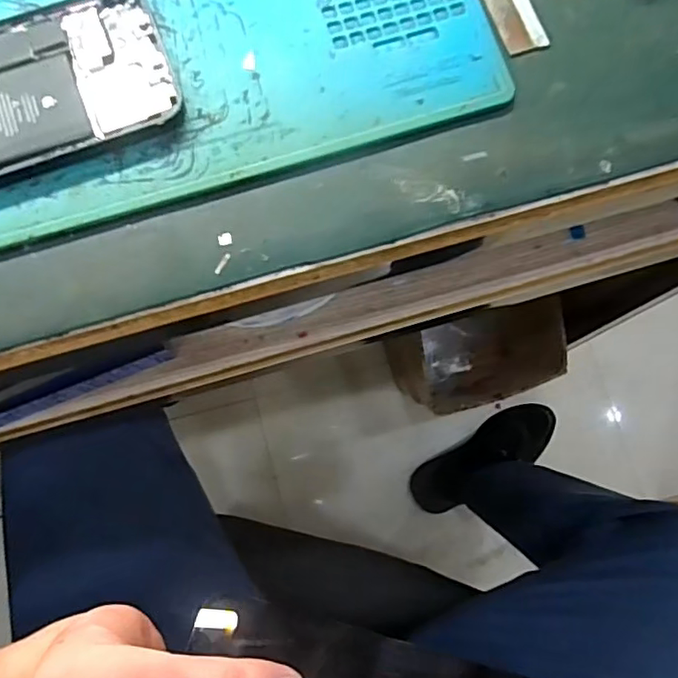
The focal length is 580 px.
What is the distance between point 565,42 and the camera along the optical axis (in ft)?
0.919

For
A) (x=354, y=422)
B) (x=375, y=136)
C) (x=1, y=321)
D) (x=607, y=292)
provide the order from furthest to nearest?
(x=354, y=422), (x=607, y=292), (x=375, y=136), (x=1, y=321)

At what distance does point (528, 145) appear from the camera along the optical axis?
265 millimetres

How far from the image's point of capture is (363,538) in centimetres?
95.9

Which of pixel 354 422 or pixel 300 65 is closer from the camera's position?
pixel 300 65

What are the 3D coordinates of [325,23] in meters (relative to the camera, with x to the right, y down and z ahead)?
(-0.007, -0.141, 0.275)

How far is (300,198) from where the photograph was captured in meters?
0.254

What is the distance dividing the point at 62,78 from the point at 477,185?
18.3 cm

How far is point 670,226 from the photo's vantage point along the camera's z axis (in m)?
0.432

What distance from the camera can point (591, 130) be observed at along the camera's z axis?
0.270 metres

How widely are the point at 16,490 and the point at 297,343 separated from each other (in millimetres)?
264

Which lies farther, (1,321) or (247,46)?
(247,46)

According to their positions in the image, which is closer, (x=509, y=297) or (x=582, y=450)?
(x=509, y=297)

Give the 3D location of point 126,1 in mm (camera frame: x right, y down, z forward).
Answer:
(-95, -148, 267)

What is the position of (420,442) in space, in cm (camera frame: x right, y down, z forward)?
(13.8, 18.0, 98.2)

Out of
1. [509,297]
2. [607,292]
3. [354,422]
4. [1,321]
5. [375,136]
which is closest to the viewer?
[1,321]

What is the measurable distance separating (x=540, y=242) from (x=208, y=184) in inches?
10.08

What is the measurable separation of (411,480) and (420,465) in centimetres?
3.0

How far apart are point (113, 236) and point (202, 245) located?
0.038m

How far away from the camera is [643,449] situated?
1016mm

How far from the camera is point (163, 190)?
0.249 m

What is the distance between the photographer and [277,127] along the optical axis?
26.0 centimetres

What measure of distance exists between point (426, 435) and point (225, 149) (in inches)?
31.19
